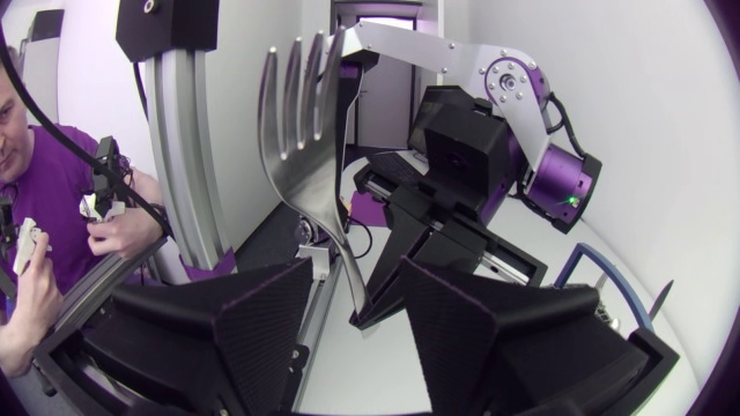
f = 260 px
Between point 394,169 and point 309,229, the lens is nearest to point 309,229.
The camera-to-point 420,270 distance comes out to 9.5 cm.
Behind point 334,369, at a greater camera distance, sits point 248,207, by 165.4 cm.
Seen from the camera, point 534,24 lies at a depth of 99.6 cm.
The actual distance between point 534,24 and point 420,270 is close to 164.6 cm.
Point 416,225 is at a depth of 16.0 cm.
